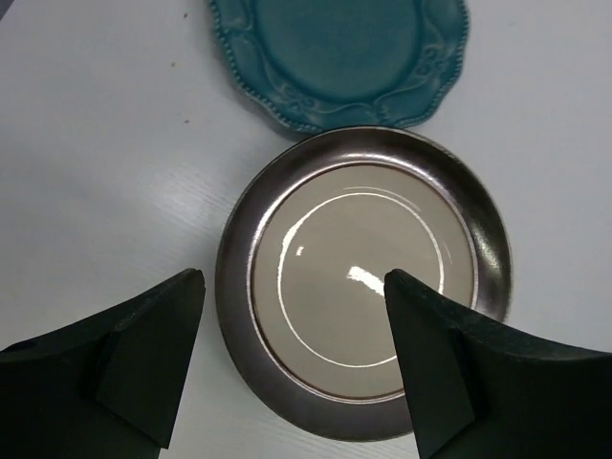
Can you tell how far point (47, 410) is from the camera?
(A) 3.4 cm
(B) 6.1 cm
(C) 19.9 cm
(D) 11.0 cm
B
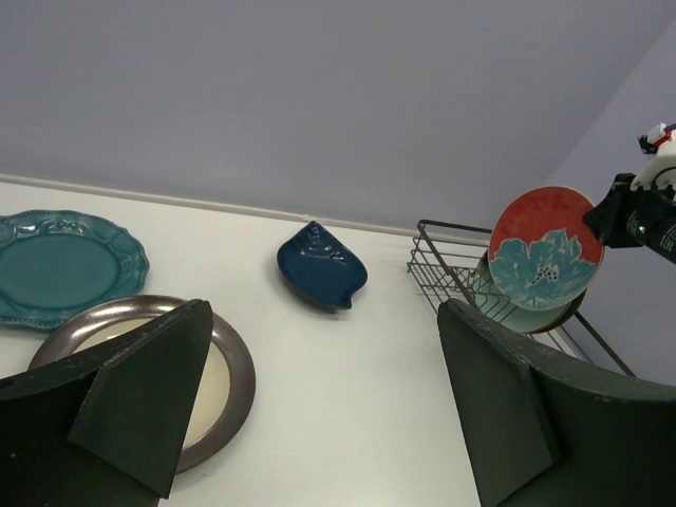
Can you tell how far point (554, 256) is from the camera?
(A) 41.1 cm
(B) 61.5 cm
B
